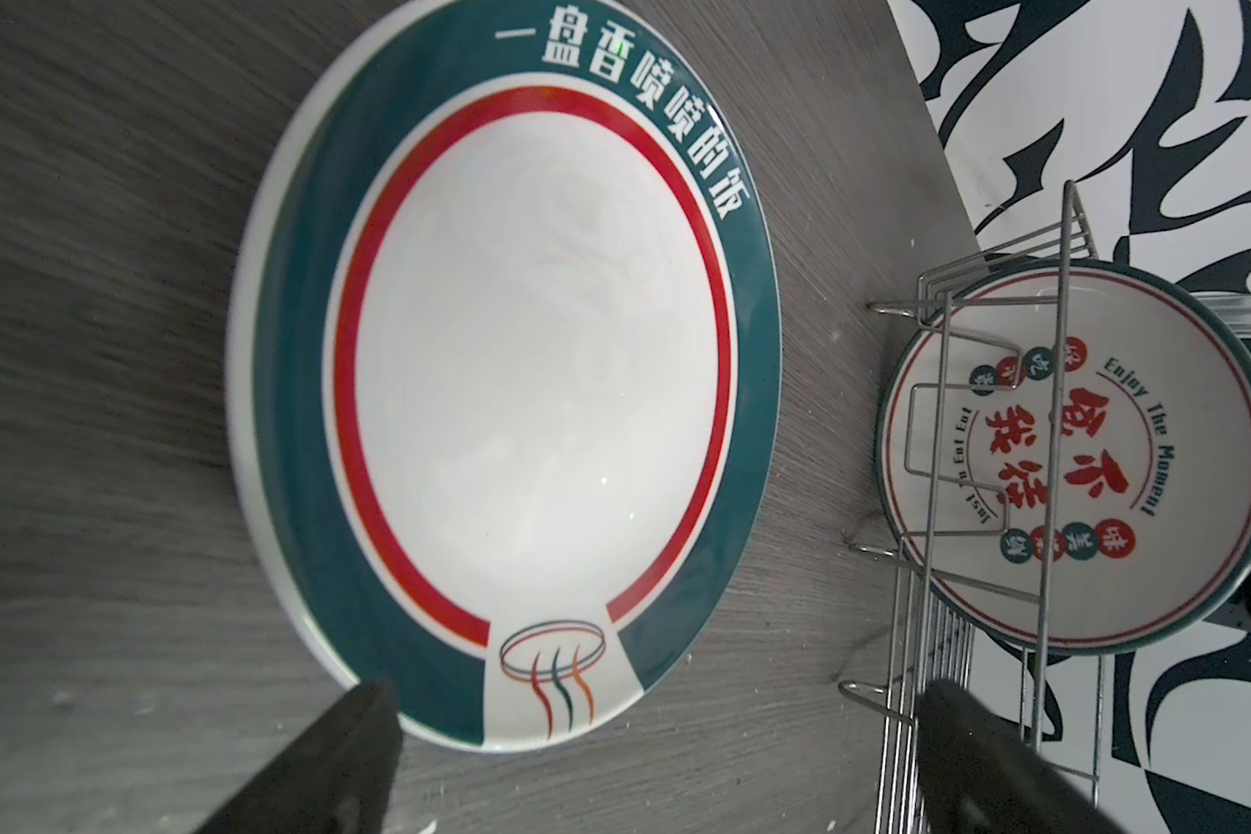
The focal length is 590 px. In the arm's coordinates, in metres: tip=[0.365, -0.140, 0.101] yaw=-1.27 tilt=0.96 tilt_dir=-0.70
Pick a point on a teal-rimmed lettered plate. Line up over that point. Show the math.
Teal-rimmed lettered plate: pixel (507, 313)
Going straight down, the gripper lands at: (405, 607)
Offset right in the picture: about 0.035 m
Offset up in the picture: about 0.069 m
Picture right, in the arm's axes = (cos(yaw), sin(yaw)) = (cos(-1.27), sin(-1.27)) = (0.296, -0.955)
Picture up, in the arm's axes = (-sin(yaw), cos(yaw)) = (0.955, 0.296)
Move = offset right * picture right + offset up * picture up = 0.035 * (0.296, -0.955) + 0.069 * (0.955, 0.296) = (0.076, -0.013) m
New position = tip + move = (0.365, -0.140) + (0.076, -0.013) = (0.441, -0.153) m
Length of the move = sqrt(0.076^2 + (-0.013)^2) = 0.077 m
Already lined up (within 0.02 m)? 0.077 >= 0.02, so no
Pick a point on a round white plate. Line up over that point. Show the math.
Round white plate: pixel (1171, 435)
Going straight down, the gripper lands at: (405, 607)
Offset right in the picture: about 0.315 m
Offset up in the picture: about 0.023 m
Picture right, in the arm's axes = (cos(yaw), sin(yaw)) = (cos(-1.27), sin(-1.27)) = (0.296, -0.955)
Picture up, in the arm's axes = (-sin(yaw), cos(yaw)) = (0.955, 0.296)
Move = offset right * picture right + offset up * picture up = 0.315 * (0.296, -0.955) + 0.023 * (0.955, 0.296) = (0.115, -0.294) m
New position = tip + move = (0.365, -0.140) + (0.115, -0.294) = (0.480, -0.434) m
Length of the move = sqrt(0.115^2 + (-0.294)^2) = 0.316 m
Already lined up (within 0.02 m)? 0.316 >= 0.02, so no
